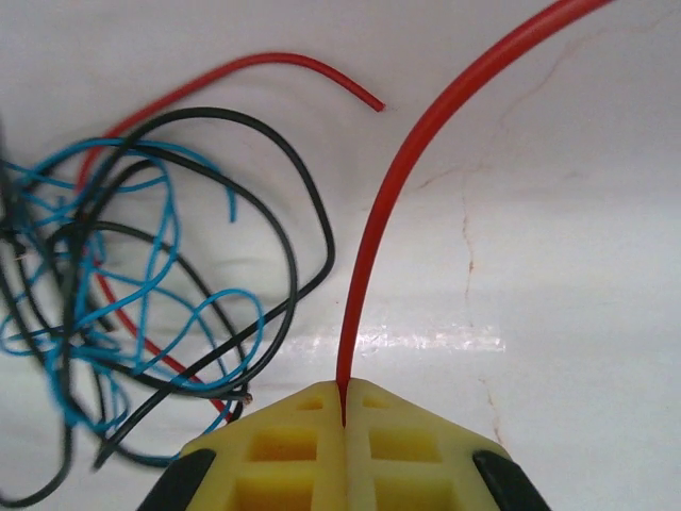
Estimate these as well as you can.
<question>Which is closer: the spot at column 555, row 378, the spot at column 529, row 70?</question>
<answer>Looking at the spot at column 555, row 378 and the spot at column 529, row 70, what sits nearer the lens is the spot at column 529, row 70.</answer>
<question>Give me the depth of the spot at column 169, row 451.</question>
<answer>The spot at column 169, row 451 appears at a camera distance of 0.191 m.</answer>
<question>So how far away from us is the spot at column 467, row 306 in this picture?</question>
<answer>Looking through the camera, the spot at column 467, row 306 is about 0.155 m away.</answer>
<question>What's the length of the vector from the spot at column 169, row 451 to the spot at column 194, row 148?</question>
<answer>The vector from the spot at column 169, row 451 to the spot at column 194, row 148 has a length of 0.138 m.</answer>
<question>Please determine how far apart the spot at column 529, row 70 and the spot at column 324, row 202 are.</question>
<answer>Measured in 3D, the distance from the spot at column 529, row 70 to the spot at column 324, row 202 is 0.078 m.</answer>
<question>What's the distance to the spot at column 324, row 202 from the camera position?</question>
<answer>The camera sees the spot at column 324, row 202 at a depth of 0.150 m.</answer>
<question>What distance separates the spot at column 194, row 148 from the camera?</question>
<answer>From the lens, the spot at column 194, row 148 is about 0.150 m away.</answer>
